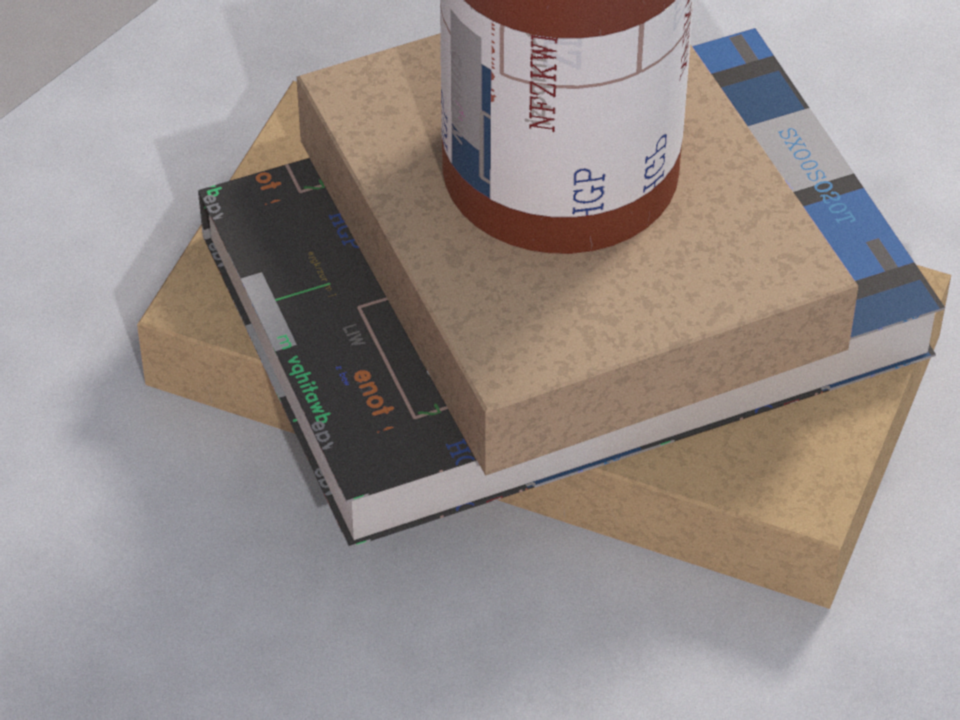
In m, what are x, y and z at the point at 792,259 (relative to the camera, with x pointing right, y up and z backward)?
(0.085, 0.027, -0.778)

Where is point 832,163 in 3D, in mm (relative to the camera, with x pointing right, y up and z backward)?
(103, 58, -840)

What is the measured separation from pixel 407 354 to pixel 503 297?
0.128ft

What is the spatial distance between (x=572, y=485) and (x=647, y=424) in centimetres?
2.9

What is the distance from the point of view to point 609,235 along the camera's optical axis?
0.777m

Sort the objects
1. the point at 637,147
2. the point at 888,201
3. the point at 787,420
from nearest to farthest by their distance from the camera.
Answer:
the point at 637,147
the point at 787,420
the point at 888,201

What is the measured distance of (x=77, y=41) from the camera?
2112 millimetres

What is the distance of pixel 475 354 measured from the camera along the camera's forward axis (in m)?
0.756

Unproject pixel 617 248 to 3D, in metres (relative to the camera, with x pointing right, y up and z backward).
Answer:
(0.037, 0.030, -0.780)

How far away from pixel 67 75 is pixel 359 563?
0.220 metres

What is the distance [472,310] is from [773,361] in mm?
85

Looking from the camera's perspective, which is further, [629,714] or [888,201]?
[888,201]

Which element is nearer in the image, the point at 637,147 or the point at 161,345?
the point at 637,147

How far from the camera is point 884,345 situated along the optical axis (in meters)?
0.809

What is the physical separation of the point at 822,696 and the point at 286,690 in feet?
0.480

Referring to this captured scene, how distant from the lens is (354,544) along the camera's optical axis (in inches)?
30.59

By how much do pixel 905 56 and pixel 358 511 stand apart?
281mm

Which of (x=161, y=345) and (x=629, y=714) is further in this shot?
(x=161, y=345)

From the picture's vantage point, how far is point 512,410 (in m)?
0.749

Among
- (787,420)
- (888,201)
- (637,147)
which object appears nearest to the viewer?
(637,147)

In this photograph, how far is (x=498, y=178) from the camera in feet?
2.505

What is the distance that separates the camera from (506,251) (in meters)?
0.780

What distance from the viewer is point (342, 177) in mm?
810
